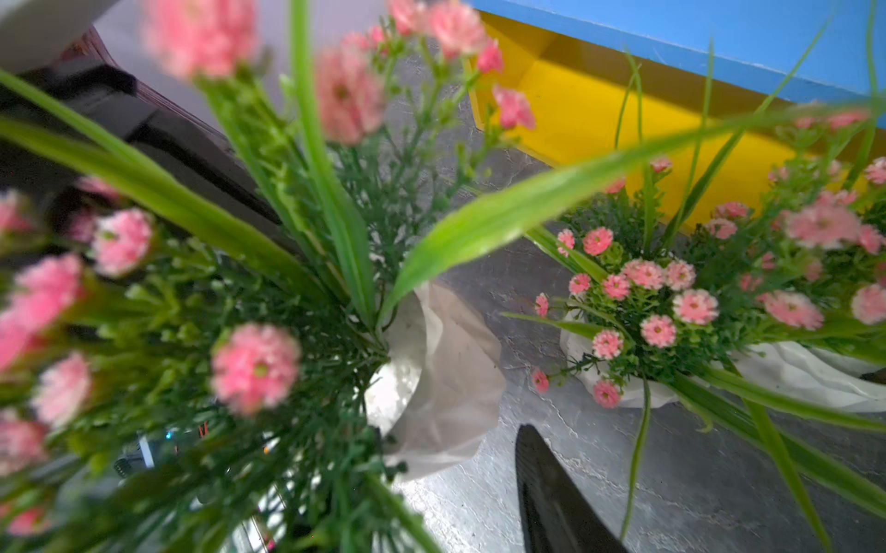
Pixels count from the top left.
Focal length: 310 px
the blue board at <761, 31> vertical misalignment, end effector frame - 4.6 in up
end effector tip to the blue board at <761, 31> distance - 9.2 in
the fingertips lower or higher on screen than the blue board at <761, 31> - lower
